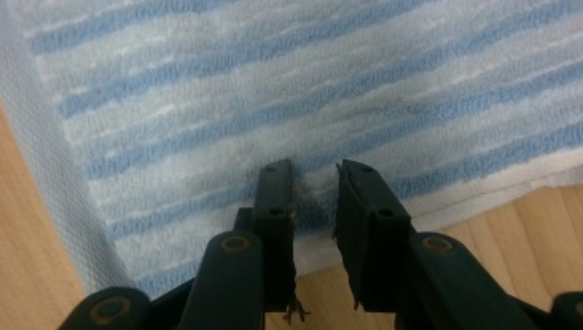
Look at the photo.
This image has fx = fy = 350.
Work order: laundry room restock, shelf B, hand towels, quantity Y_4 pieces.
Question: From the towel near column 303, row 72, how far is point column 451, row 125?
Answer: Measured in 3D, the distance from the towel near column 303, row 72 to point column 451, row 125 is 2.2 in.

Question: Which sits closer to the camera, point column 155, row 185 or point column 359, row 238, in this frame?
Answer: Of point column 155, row 185 and point column 359, row 238, nearest the camera position is point column 359, row 238.

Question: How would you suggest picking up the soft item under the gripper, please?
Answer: Pinch a fold or an edge gently.

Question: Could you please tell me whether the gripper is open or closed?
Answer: The gripper is slightly open, with a gap between its fingers.

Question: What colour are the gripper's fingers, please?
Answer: The gripper's fingers are black.

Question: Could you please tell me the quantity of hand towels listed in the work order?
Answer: Y_4 pieces

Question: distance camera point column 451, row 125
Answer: Measured from the camera, point column 451, row 125 is 4.9 in away.

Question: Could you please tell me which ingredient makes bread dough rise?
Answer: Yeast

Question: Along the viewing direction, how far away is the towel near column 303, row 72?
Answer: The camera depth at the towel near column 303, row 72 is 4.6 in.

